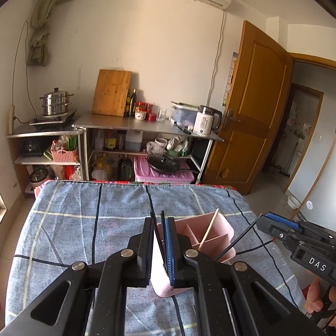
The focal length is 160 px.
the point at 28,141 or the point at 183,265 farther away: point at 28,141
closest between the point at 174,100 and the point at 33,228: point at 33,228
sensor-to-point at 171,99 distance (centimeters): 148.6
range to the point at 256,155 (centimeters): 164.7
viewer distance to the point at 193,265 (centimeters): 6.9
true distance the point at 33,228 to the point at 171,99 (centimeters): 151.6
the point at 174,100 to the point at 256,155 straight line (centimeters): 111.3
